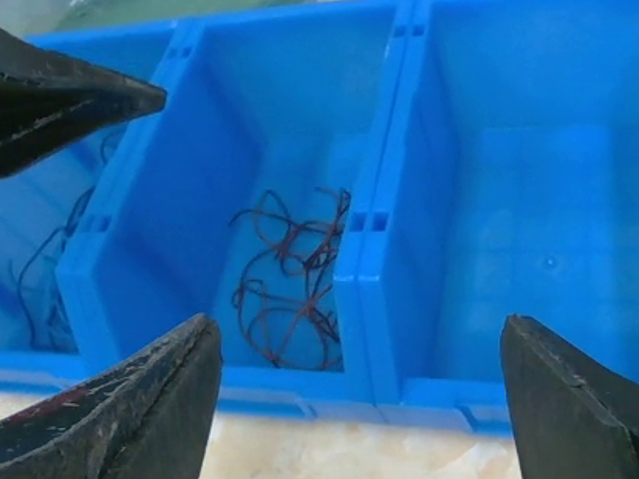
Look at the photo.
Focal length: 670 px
| the surface at (x=469, y=240) ↔ the surface at (x=70, y=281) distance | 0.230 m. |
| the surface at (x=469, y=240) range from camera | 0.416 m. |
| measured depth of the surface at (x=44, y=362) | 0.399 m. |
